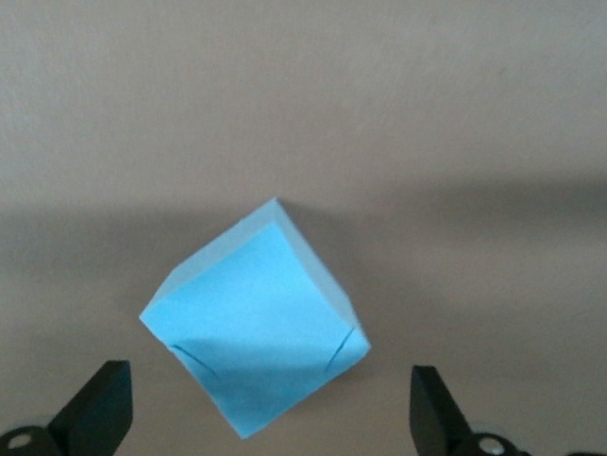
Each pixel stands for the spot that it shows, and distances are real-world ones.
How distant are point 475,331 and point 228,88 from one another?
0.154m

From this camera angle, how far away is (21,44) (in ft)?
0.600

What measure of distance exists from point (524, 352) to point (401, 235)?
0.275ft

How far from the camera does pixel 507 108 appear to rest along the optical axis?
0.200 m

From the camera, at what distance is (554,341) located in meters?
0.225

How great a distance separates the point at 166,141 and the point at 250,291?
0.073 metres

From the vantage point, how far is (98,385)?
0.133 m

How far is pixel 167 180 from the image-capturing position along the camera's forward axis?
0.645ft

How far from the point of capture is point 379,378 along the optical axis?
0.721 ft

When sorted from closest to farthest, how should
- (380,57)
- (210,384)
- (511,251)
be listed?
(210,384)
(380,57)
(511,251)

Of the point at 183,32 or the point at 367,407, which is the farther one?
the point at 367,407

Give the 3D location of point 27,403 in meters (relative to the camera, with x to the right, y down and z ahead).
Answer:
(-0.121, 0.077, 0.208)

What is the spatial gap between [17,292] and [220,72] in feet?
0.411

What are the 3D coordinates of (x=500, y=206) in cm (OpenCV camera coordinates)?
(8.7, -1.0, 20.9)

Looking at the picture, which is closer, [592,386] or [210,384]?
[210,384]

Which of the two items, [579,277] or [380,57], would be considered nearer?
[380,57]

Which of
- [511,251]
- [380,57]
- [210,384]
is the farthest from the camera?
[511,251]

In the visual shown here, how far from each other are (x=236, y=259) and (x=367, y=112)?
0.084 metres

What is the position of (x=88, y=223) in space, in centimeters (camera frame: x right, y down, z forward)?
(-8.9, -0.2, 19.6)

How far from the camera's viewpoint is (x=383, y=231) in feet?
0.679

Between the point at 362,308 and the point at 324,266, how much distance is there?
2.7cm

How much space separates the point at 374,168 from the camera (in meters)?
0.201

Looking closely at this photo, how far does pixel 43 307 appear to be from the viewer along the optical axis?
0.201 metres
